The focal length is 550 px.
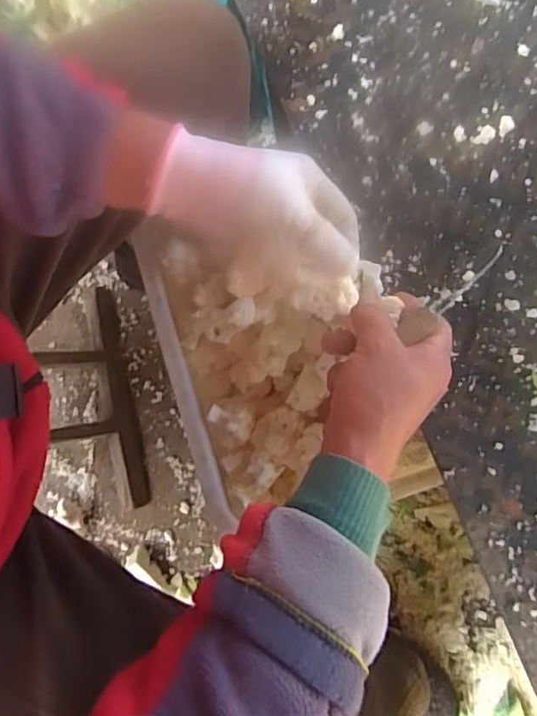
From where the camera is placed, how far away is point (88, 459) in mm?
824

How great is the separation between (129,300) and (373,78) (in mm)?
515

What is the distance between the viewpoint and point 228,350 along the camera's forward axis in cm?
53.4

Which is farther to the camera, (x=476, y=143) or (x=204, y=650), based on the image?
(x=476, y=143)

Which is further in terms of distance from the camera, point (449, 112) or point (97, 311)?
point (97, 311)

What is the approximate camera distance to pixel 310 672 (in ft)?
0.874

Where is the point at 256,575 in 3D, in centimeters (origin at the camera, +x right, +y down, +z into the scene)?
(-0.5, 10.5, 28.7)

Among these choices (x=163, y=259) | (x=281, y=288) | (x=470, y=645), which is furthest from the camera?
(x=470, y=645)

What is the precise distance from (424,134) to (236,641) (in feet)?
1.256

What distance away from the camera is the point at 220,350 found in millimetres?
539

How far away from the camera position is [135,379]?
0.825m

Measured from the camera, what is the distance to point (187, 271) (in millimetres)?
532

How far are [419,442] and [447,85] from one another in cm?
31.4

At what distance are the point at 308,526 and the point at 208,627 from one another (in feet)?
0.216

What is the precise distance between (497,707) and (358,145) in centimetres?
70.4

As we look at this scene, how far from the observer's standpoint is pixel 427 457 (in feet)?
1.640

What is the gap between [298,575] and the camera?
0.913 feet

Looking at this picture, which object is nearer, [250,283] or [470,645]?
[250,283]

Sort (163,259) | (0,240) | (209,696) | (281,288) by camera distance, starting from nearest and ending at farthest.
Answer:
(209,696) < (281,288) < (0,240) < (163,259)

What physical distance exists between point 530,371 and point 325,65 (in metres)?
0.309

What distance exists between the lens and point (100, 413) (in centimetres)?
83.1

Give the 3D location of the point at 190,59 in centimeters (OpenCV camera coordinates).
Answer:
(-5.7, -21.9, 38.8)

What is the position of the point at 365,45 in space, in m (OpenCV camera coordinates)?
(0.085, -0.275, 0.453)
